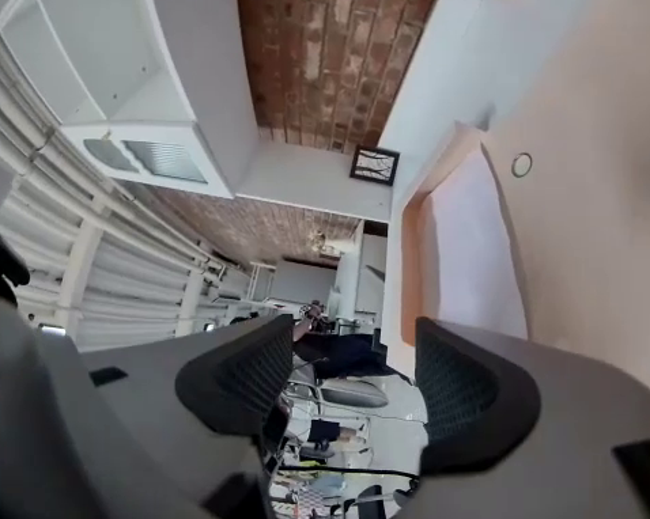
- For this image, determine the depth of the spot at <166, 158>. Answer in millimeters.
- ~476 mm.
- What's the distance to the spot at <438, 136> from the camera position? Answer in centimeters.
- ~35.2 cm.
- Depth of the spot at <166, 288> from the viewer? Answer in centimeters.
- ~247.2 cm.
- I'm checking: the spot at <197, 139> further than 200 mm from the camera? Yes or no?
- Yes.
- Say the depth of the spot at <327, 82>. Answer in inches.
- ~18.5 in.
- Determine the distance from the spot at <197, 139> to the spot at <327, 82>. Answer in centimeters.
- ~39.8 cm.
